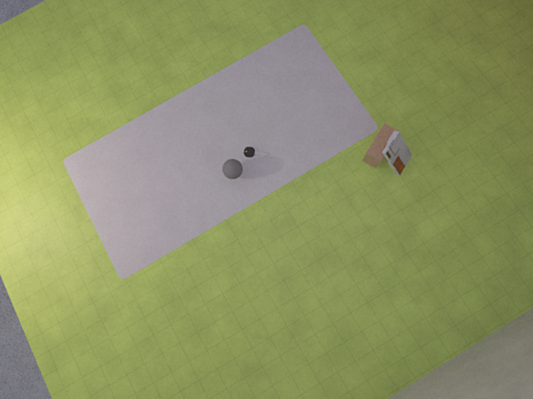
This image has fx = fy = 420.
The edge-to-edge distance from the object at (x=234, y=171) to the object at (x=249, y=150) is 23 mm.
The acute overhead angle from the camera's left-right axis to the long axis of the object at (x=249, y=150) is 11°.
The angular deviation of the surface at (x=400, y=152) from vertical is 36°.
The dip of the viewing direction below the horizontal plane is 77°.
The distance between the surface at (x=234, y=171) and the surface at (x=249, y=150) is 68 mm.
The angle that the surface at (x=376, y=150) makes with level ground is 0°.
